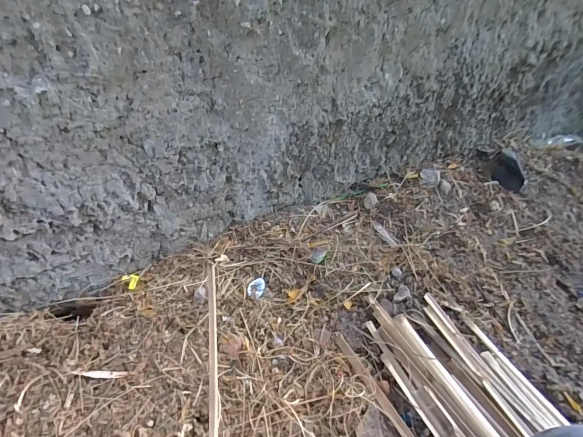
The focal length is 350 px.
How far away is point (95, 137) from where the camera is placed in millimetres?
777

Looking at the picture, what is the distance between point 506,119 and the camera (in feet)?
4.965

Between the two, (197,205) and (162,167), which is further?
(197,205)

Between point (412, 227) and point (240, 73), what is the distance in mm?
739

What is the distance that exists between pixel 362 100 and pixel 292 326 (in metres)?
0.691

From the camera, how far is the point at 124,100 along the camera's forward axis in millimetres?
757

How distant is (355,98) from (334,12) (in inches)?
10.15

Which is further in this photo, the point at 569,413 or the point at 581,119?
the point at 581,119

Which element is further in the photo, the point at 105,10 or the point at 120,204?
the point at 120,204

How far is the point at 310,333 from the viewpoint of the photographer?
910mm

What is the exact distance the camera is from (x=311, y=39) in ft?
2.829

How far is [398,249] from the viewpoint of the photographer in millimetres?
1120

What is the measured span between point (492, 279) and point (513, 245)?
223mm

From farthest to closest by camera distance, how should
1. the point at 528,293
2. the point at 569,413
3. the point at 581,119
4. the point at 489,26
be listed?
1. the point at 581,119
2. the point at 489,26
3. the point at 528,293
4. the point at 569,413

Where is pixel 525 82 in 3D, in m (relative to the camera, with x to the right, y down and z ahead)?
(0.963, -0.562, 1.446)

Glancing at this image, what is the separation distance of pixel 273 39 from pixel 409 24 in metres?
0.439

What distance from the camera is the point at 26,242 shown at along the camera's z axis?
2.715ft

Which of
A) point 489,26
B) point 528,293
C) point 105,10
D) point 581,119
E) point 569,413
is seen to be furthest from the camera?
point 581,119

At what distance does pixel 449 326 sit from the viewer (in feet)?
2.980

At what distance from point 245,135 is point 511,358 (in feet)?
2.868

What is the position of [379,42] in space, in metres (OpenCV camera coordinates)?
(0.246, -0.492, 0.984)

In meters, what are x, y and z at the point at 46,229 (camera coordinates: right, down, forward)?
(-0.583, 0.025, 0.835)

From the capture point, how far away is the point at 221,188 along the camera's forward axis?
3.297 feet
